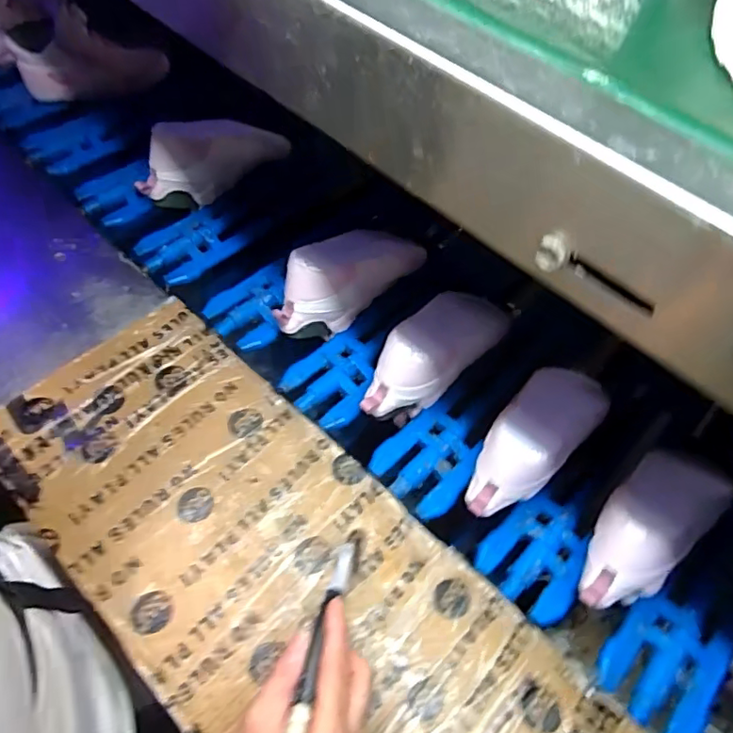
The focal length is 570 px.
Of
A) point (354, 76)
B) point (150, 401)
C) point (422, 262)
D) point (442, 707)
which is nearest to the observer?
point (354, 76)

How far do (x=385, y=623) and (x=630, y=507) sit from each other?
0.231 metres

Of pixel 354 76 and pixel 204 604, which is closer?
pixel 354 76

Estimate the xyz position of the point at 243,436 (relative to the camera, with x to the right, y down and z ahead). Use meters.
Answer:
(-0.121, 0.069, 0.556)

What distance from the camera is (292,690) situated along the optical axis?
1.260 ft

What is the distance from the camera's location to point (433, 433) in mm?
620

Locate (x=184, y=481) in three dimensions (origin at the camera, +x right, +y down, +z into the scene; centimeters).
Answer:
(-17.0, 10.8, 53.0)

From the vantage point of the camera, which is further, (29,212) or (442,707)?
(29,212)

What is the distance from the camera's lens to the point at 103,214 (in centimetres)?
76.2

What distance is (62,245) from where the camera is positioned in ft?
2.294

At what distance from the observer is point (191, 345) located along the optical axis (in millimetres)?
615

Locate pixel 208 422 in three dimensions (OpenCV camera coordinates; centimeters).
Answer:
(-15.7, 5.6, 56.6)

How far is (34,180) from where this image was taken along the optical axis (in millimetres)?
795

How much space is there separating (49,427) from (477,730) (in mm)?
467

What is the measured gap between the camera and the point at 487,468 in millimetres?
535

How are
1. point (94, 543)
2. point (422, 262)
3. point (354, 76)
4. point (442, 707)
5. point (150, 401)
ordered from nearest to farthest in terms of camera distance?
point (354, 76) → point (442, 707) → point (94, 543) → point (150, 401) → point (422, 262)

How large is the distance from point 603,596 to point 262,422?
0.346 m

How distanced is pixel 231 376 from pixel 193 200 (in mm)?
302

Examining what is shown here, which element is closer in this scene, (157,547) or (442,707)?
(442,707)

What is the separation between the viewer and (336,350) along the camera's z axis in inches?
26.41

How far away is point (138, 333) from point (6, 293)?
7.05 inches

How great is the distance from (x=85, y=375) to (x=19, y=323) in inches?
4.48

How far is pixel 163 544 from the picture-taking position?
49.8 centimetres
